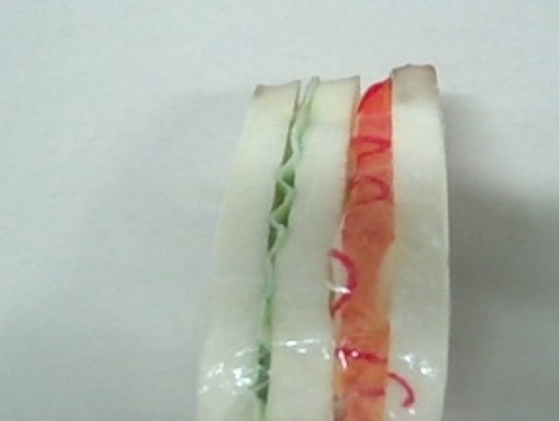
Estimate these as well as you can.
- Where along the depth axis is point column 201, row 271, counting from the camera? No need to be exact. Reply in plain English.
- It's about 24 cm away.
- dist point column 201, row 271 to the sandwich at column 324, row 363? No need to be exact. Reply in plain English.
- 11 cm or so.
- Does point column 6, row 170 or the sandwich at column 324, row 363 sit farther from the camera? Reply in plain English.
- Point column 6, row 170 is deeper.
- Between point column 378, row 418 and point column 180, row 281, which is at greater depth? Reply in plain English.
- Farther: point column 180, row 281
